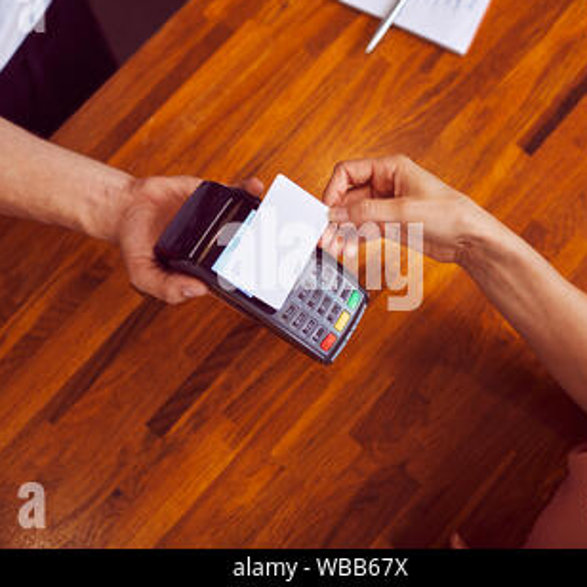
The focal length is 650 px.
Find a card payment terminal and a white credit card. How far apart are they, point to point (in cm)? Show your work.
Card payment terminal: pixel (305, 302), depth ≈ 50.9 cm
White credit card: pixel (275, 242), depth ≈ 46.2 cm
Difference across the image ≈ 4.8 cm
Depth difference = 50.9 − 46.2 = 4.7 cm
Straight-line distance = √(difference across the image² + depth difference²) = √(4.8² + 4.7²) = 6.7 cm
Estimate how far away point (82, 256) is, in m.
0.562
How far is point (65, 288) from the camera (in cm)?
55.5
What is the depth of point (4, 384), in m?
0.539
